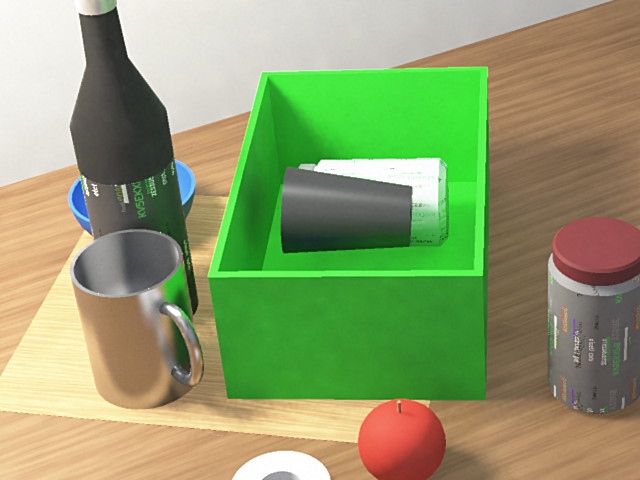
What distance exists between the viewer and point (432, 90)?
1.330 meters

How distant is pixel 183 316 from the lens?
3.646 feet

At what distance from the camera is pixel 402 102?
1.341 m

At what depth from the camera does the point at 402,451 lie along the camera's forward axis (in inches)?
41.13

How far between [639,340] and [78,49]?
0.772 meters

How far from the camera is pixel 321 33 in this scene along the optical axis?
1.740 metres

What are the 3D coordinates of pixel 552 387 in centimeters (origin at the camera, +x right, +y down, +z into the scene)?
(17.5, 11.1, 113.5)

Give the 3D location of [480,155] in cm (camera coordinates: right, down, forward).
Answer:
(12.8, -6.8, 120.4)

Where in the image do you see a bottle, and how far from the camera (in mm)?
(124,140), 1137 mm

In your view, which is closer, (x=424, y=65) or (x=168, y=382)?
(x=168, y=382)

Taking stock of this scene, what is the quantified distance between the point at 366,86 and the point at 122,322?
0.347m

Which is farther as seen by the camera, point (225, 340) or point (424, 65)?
point (424, 65)

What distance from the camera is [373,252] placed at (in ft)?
4.291

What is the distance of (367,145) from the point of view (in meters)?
1.371

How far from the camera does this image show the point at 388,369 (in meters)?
1.139

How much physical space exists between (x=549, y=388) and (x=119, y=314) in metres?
0.331

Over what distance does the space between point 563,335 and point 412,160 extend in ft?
0.843

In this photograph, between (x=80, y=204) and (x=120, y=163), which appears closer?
(x=120, y=163)

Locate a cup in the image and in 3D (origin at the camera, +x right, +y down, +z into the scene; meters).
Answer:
(343, 212), at (0.019, -0.022, 1.205)
